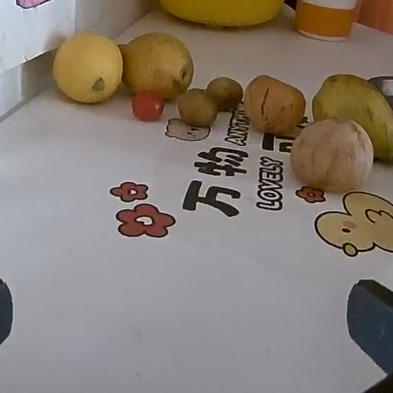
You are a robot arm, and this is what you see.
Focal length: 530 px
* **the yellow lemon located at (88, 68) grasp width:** 5.5 cm
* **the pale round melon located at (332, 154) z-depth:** 30.9 cm
